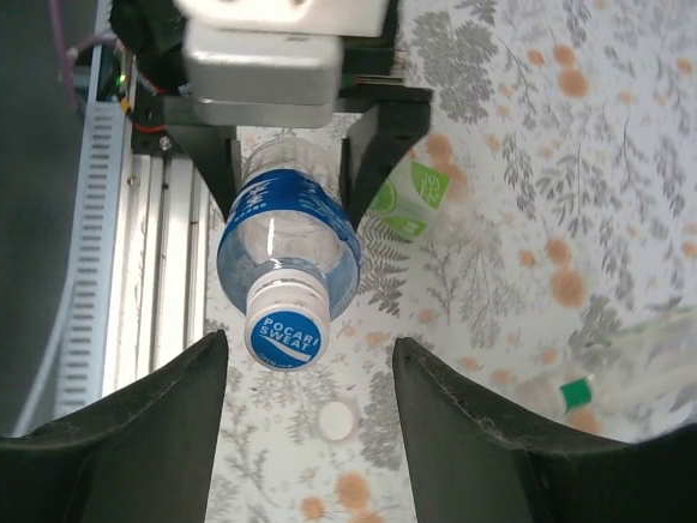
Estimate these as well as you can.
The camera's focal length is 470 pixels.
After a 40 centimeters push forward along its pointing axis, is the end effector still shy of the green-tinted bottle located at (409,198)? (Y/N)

N

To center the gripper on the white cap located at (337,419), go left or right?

right

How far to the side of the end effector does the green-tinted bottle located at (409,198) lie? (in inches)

right: 3.5 inches

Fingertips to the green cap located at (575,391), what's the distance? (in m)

0.378 meters

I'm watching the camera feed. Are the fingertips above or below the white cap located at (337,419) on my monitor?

above

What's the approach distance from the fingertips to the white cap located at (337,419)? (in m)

0.109 meters

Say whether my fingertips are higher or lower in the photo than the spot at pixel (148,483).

higher

